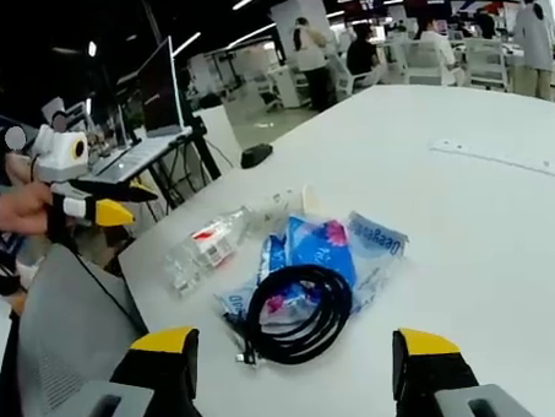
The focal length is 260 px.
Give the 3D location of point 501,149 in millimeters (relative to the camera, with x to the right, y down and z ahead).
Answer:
(451, -122, 367)

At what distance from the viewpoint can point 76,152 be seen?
0.870 feet

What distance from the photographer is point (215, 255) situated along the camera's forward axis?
36.0cm

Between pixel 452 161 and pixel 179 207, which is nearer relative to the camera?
pixel 452 161

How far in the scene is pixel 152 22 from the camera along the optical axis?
57.9 centimetres

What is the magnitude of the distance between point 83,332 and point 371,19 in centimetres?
392.5

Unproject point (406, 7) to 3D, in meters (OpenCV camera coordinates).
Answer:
(1.527, -2.455, 2.147)

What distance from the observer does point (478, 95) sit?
64.9cm

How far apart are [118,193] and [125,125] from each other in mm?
1206

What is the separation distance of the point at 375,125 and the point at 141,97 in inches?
29.18

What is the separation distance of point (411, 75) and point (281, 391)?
277.8 cm

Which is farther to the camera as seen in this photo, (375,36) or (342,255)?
(375,36)

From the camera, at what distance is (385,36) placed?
2707 mm

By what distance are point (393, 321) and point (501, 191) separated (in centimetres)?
27.8

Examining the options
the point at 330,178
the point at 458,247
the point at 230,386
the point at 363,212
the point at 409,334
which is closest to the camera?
the point at 409,334

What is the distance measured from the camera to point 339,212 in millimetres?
386

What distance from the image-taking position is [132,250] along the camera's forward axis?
1.660 ft

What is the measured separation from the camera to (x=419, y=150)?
46.0 centimetres

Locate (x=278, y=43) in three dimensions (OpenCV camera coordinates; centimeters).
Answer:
(-0.8, -316.6, 425.0)

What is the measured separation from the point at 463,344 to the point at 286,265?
8.53 inches

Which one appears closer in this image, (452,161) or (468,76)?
(452,161)

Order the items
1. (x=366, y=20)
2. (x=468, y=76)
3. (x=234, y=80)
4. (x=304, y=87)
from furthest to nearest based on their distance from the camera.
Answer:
(x=234, y=80), (x=304, y=87), (x=366, y=20), (x=468, y=76)

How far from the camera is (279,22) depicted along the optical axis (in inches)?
157.53
